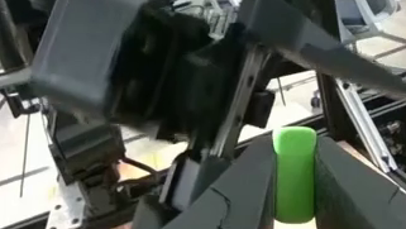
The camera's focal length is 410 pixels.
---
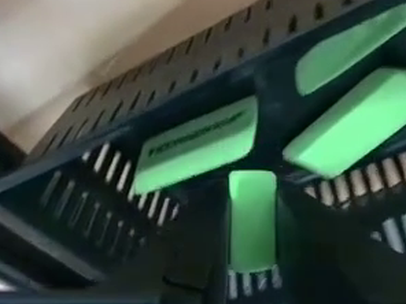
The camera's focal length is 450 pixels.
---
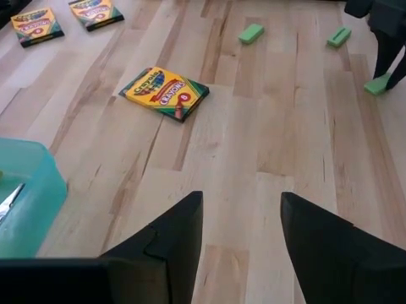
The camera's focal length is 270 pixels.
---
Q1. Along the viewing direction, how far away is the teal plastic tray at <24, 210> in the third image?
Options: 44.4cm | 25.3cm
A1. 25.3cm

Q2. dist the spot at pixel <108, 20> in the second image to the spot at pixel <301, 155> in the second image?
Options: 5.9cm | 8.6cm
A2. 8.6cm

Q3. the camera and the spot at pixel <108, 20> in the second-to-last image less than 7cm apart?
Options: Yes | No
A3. No

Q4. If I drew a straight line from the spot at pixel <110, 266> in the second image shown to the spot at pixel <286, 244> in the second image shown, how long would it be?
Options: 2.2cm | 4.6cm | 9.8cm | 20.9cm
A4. 9.8cm

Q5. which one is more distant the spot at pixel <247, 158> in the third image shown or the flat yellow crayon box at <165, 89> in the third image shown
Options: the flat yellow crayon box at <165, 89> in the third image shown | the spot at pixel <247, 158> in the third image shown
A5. the flat yellow crayon box at <165, 89> in the third image shown

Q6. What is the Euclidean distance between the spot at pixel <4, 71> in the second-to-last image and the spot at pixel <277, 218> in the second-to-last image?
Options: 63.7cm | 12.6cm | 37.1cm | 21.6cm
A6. 12.6cm

